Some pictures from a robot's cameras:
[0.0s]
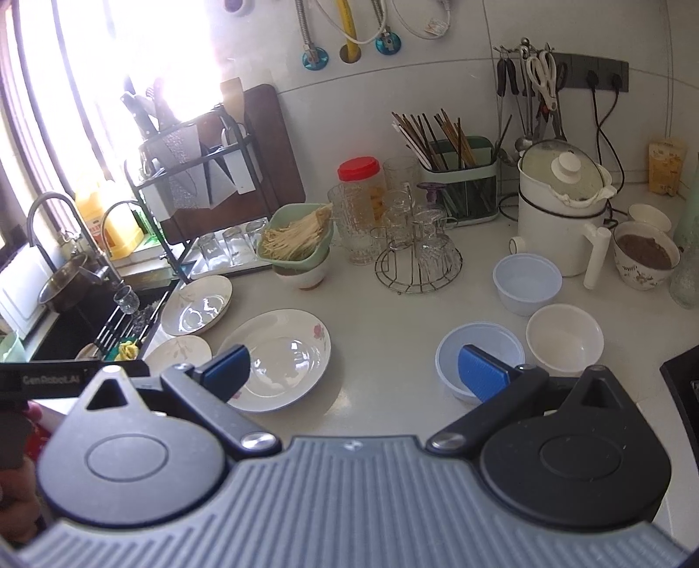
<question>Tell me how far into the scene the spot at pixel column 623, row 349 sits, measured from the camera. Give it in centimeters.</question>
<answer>35.6</answer>
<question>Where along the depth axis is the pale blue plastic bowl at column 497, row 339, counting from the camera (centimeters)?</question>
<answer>41.1</answer>
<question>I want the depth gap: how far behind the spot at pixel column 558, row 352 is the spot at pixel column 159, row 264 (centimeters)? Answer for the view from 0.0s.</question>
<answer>50.4</answer>
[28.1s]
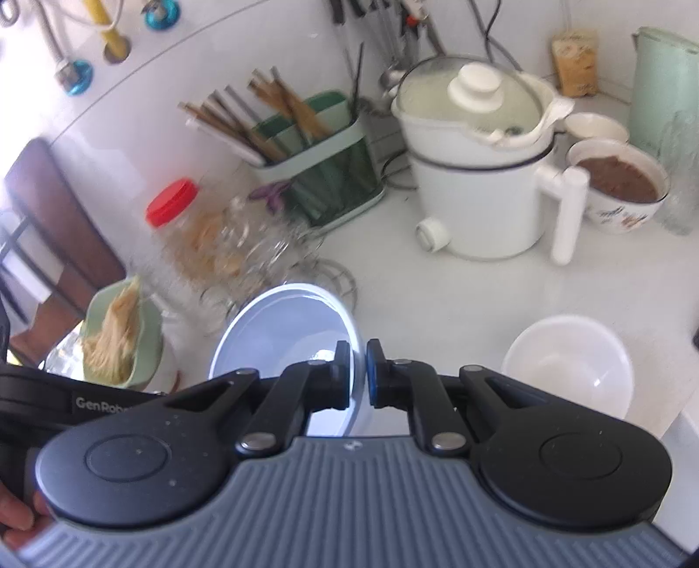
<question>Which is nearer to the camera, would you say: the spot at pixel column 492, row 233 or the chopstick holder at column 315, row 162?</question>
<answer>spot at pixel column 492, row 233</answer>
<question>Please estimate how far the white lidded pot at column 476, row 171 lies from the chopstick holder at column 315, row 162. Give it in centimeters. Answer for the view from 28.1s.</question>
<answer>22.2</answer>
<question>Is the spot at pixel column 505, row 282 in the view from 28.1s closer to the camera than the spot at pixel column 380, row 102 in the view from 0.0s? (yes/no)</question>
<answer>Yes</answer>
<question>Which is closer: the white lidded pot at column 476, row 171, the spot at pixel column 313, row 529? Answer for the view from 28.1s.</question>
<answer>spot at pixel column 313, row 529</answer>
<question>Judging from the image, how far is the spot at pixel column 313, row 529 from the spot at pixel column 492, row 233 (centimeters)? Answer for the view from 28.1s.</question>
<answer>33.8</answer>
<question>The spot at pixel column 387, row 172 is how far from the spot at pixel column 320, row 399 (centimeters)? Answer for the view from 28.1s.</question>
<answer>51.2</answer>
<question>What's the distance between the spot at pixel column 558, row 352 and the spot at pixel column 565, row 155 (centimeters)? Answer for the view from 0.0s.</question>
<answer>31.9</answer>
